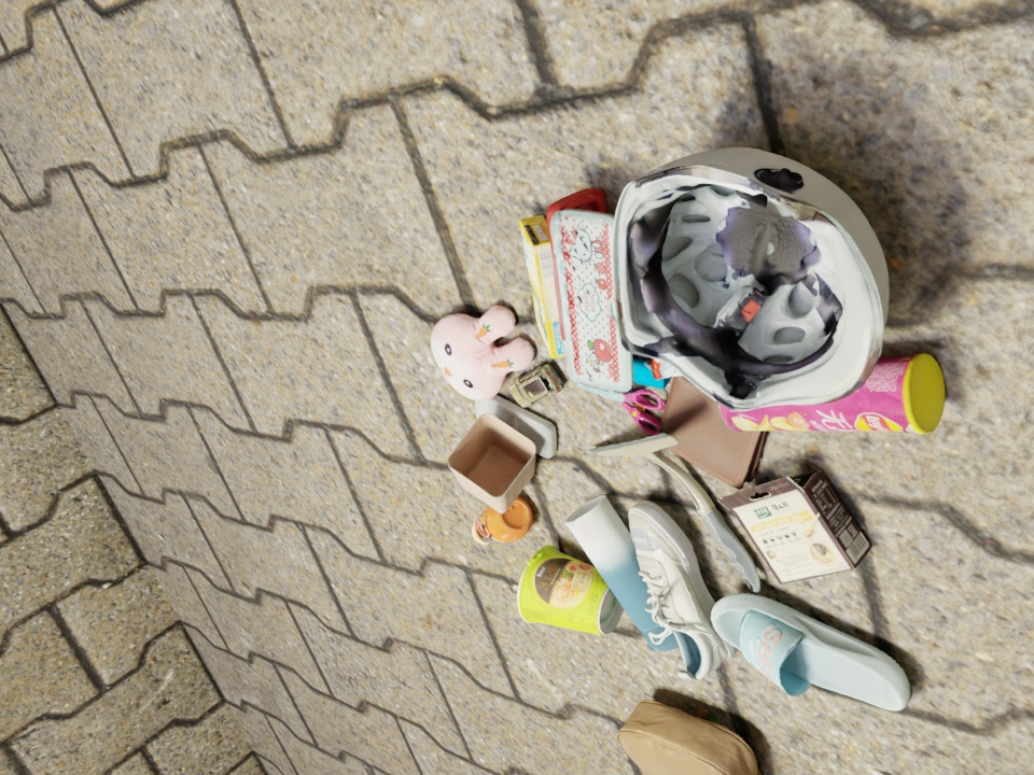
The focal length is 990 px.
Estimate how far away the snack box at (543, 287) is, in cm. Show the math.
Opposite edges: (531, 216), (556, 359)
Actual size across the line of sight ≈ 16.2 cm
Size in the image = √((556 - 531)² + (359 - 216)²) = 145 px
Depth = focal length × actual size / size in the image = 990 × 16.2 / 145 = 110.6 cm
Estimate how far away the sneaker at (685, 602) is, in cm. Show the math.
Opposite edges: (641, 501), (703, 678)
Actual size across the line of sight ≈ 23.4 cm
Size in the image = √((703 - 641)² + (678 - 501)²) = 188 px
Depth = focal length × actual size / size in the image = 990 × 23.4 / 188 = 123.2 cm
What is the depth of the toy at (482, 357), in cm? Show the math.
Opposite edges: (447, 315), (495, 396)
Actual size across the line of sight ≈ 12.1 cm
Size in the image = √((495 - 447)² + (396 - 315)²) = 94 px
Depth = focal length × actual size / size in the image = 990 × 12.1 / 94 = 127.4 cm
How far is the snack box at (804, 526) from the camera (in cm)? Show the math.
Opposite edges: (720, 501), (869, 548)
Actual size across the line of sight ≈ 16.9 cm
Size in the image = √((869 - 720)² + (548 - 501)²) = 156 px
Depth = focal length × actual size / size in the image = 990 × 16.9 / 156 = 107.2 cm
